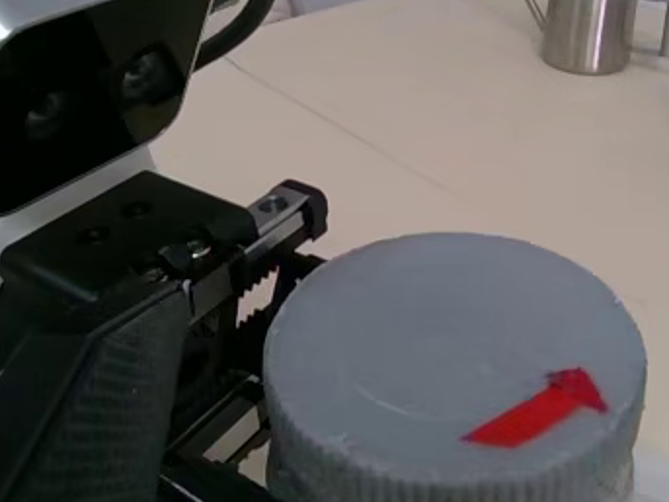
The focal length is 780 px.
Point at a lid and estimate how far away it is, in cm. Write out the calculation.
Location: (455, 376)
Edges: (266, 385), (644, 385)
Span in pixels = 644 − 266 = 378 px
True span ≈ 4.7 cm
Depth = focal length × true span ÷ span in pixels = 780 × 4.7 ÷ 378 = 9.7 cm
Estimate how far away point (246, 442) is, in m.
0.151
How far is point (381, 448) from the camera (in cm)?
8.9
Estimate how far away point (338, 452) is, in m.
0.089
